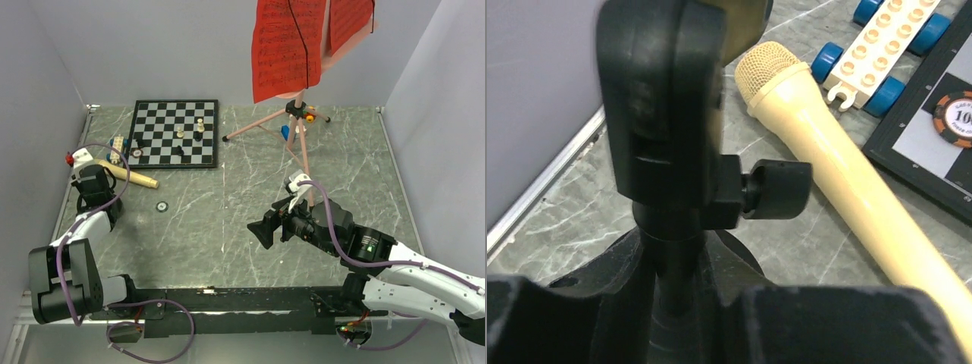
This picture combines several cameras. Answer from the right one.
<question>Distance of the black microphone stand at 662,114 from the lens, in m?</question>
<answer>0.069</answer>
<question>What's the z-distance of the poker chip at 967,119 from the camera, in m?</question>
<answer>0.213</answer>
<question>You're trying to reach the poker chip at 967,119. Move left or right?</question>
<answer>right</answer>
